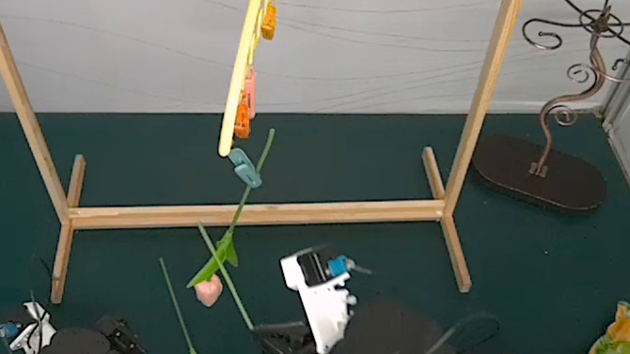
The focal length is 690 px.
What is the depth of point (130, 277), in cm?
102.9
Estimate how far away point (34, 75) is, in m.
1.204
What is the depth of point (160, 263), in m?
1.045
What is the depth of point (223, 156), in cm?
69.0
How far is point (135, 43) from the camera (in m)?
1.137
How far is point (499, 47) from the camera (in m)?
0.822
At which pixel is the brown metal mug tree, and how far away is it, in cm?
(508, 165), 114.5 cm
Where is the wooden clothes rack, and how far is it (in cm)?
(440, 212), 108.2 cm
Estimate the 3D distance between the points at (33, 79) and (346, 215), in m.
0.590
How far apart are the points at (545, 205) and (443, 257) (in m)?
0.200
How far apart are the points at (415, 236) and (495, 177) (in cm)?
18.3
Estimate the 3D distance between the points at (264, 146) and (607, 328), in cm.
57.4
